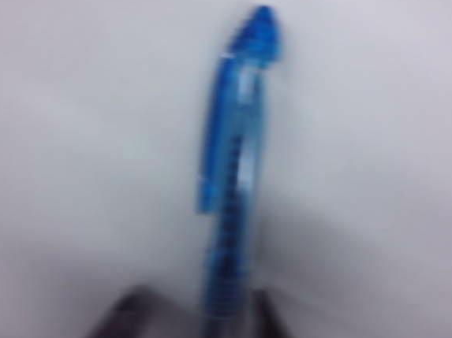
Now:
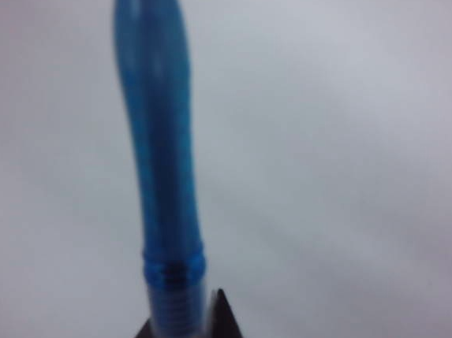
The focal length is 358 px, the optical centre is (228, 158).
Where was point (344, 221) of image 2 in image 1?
out of view
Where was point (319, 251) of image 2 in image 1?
out of view
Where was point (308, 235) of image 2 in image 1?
out of view
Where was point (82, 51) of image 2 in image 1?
out of view
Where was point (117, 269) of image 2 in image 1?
out of view
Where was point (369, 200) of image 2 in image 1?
out of view
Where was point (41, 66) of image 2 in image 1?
out of view
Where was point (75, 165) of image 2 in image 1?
out of view
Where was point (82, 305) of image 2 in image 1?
out of view
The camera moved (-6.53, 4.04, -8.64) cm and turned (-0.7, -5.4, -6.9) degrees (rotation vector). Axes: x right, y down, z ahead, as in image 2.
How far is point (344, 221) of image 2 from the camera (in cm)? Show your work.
In image 1: out of view, so can't triangulate
Depth ≈ 19.9 cm
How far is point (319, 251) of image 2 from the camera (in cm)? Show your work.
In image 1: out of view, so can't triangulate
Depth ≈ 20.2 cm
